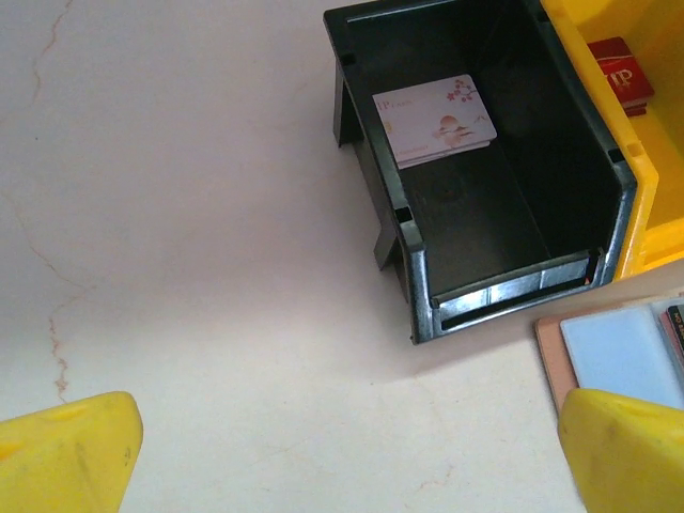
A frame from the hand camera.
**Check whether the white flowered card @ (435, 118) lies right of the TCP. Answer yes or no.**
yes

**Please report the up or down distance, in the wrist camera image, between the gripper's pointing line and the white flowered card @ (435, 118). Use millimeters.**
33 up

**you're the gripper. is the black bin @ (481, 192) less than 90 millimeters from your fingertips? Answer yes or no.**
no

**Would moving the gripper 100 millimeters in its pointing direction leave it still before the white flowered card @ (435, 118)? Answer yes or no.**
yes

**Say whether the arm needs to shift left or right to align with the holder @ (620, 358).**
right

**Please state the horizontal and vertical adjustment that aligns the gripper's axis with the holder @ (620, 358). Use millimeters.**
161 right, then 89 down

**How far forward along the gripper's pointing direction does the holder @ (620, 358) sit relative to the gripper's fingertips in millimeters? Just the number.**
127

